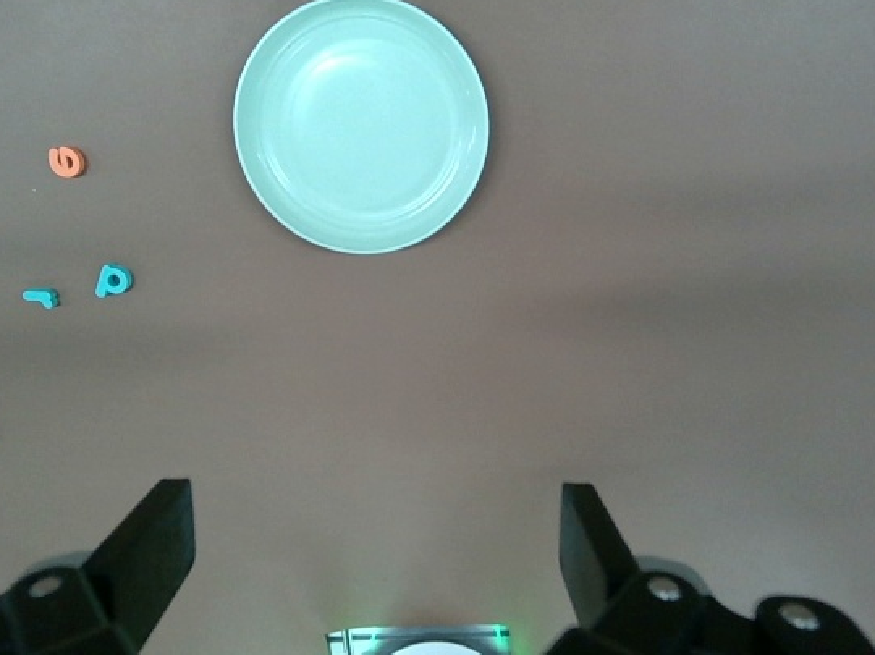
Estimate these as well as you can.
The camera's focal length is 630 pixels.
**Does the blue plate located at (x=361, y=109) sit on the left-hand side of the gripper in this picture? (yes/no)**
yes

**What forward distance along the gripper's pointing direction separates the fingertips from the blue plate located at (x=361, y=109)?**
~357mm

